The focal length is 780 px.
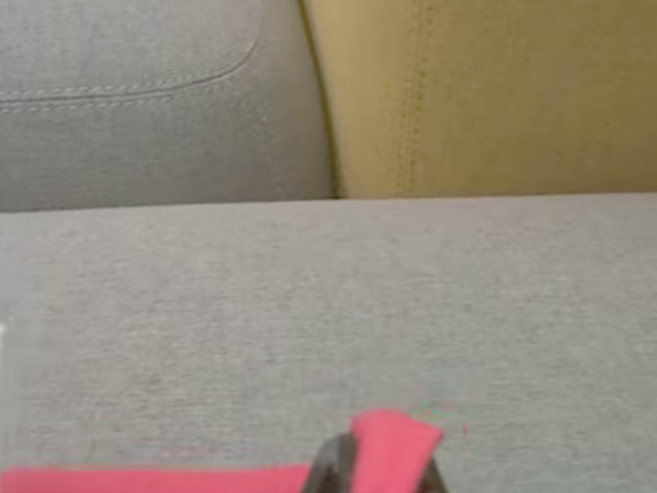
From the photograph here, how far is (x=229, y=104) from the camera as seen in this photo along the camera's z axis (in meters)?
0.443

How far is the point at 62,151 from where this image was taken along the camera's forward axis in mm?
417

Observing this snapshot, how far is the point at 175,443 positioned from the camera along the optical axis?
0.190 metres

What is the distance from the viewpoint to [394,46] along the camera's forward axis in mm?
393

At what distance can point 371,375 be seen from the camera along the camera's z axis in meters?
0.212

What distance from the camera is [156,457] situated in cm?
18.6

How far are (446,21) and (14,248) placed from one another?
21.0 centimetres

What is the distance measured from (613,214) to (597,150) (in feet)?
0.357

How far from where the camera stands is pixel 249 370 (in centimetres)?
21.2

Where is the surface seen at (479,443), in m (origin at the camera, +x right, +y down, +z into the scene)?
(0.039, 0.050, 0.192)

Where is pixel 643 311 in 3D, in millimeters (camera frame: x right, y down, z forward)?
(99, 20, 241)

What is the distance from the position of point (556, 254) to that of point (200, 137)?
22.9 cm

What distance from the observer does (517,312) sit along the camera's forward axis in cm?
23.8

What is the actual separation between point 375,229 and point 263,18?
24.5 centimetres

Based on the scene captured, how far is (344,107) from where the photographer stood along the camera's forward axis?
0.459 metres

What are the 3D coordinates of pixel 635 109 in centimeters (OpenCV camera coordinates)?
(14.9, -6.6, 38.9)

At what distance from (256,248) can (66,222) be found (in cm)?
7.5
